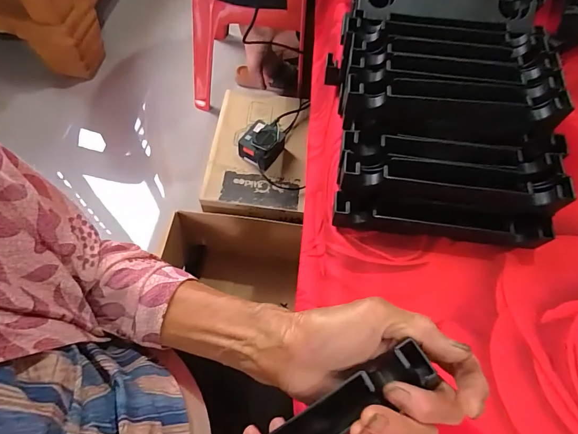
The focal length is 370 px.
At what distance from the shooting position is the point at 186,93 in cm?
158.0

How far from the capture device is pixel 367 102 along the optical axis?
0.348 m

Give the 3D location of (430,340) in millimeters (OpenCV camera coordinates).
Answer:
(85, 74, 222)

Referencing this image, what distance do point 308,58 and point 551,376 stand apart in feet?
2.782

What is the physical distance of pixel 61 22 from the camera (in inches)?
38.98

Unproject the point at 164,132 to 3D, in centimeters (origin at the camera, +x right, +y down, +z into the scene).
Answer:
(-59.0, -40.2, 172.7)

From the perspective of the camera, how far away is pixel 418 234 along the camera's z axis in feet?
1.191

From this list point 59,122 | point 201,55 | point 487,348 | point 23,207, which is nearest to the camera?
point 23,207

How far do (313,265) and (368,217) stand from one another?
112 millimetres

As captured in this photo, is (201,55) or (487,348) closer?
(487,348)

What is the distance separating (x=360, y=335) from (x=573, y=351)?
0.217 m

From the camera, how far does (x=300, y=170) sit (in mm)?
781

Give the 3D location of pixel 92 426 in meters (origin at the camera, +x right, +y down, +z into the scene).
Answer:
(-0.121, 0.128, 0.222)

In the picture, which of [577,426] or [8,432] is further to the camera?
[577,426]

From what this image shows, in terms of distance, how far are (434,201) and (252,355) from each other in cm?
22.1

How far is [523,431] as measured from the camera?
0.919 feet

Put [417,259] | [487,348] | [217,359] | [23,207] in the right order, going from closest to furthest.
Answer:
[23,207] < [217,359] < [487,348] < [417,259]

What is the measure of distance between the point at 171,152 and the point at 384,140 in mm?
1580

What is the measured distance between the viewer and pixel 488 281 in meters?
0.343

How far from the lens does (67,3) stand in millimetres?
964

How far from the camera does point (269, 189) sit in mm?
758

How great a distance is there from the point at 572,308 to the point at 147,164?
1.747 m

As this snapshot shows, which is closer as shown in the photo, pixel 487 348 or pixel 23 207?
pixel 23 207
